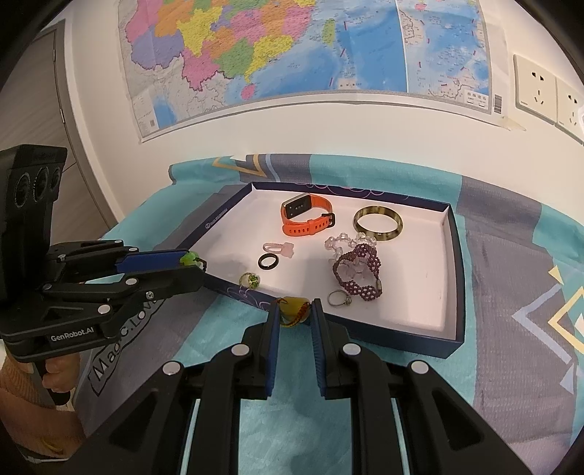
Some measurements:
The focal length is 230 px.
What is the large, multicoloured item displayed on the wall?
It is a map.

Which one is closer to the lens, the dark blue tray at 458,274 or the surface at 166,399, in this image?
The surface at 166,399.

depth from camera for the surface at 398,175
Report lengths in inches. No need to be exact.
About 12in.

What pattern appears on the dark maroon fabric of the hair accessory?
Small, light polka dots

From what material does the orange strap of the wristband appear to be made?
Rubber or silicone

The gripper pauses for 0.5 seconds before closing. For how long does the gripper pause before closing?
0.5 seconds

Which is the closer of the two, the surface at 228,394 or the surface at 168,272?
The surface at 228,394.

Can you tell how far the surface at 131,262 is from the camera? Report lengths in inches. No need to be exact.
About 5in.

